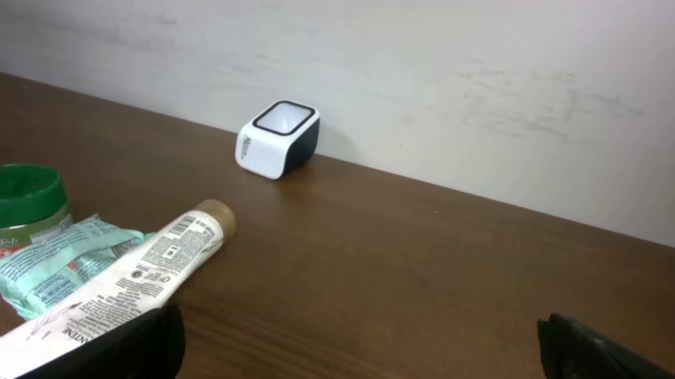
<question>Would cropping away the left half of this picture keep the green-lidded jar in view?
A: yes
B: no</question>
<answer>B</answer>
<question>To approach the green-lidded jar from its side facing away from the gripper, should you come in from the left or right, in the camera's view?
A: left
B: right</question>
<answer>A</answer>
